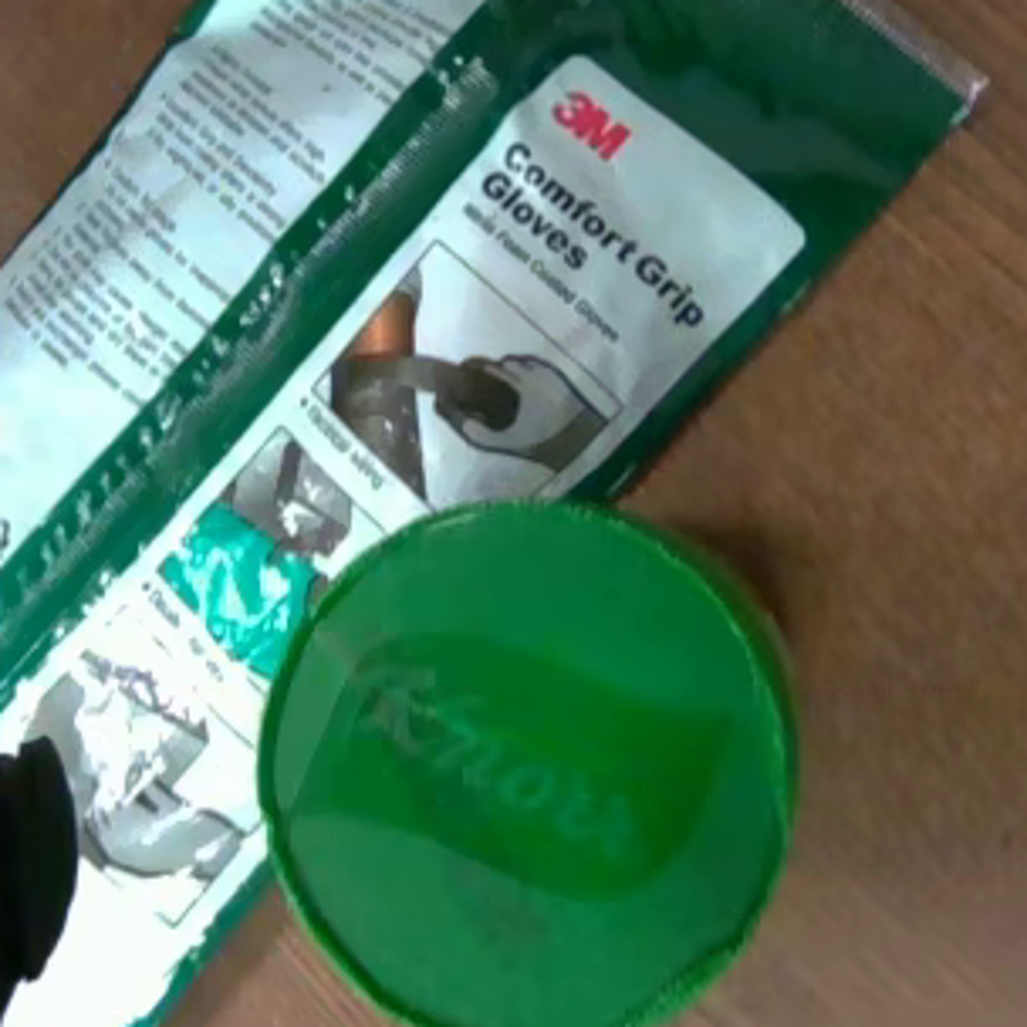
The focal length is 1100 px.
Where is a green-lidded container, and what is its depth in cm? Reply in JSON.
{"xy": [525, 738], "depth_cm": 13.0}
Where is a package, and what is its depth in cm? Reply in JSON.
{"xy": [525, 123], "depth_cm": 21.6}
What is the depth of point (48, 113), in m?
0.252
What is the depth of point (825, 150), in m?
0.212
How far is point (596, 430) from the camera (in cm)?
20.9
